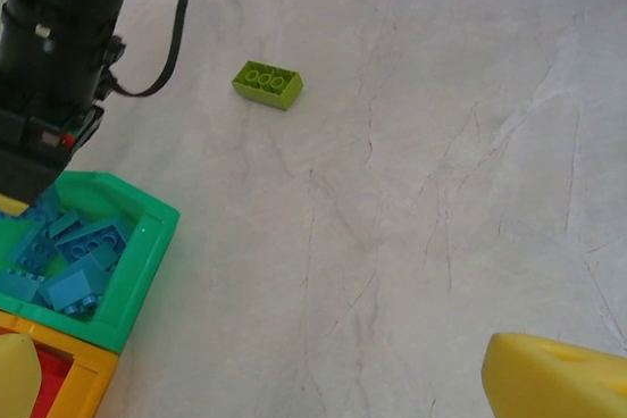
hand lateral shift for the blue brick at pixel (113, 233): 12.7 centimeters left.
TCP advance needed to reach the blue brick at pixel (113, 233): 26.8 centimeters.
TCP to the lime green lego at pixel (261, 83) along tool axis: 36.3 centimeters.
